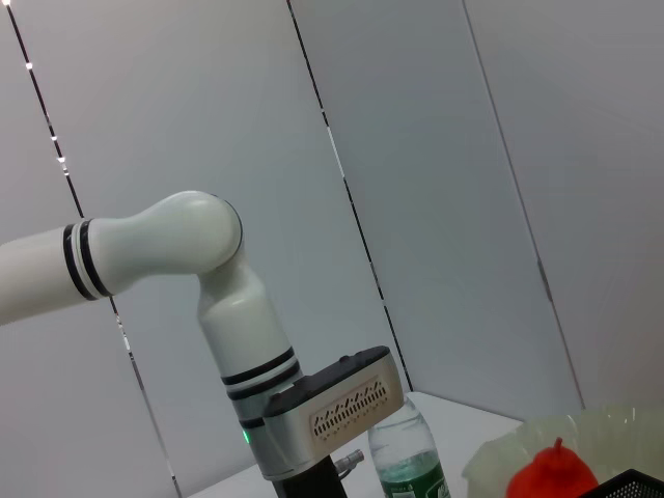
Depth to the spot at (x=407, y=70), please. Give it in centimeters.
80.2 cm
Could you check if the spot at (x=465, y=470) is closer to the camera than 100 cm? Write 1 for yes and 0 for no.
1
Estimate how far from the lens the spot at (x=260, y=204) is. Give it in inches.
39.1 in
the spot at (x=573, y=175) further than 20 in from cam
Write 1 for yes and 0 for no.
1
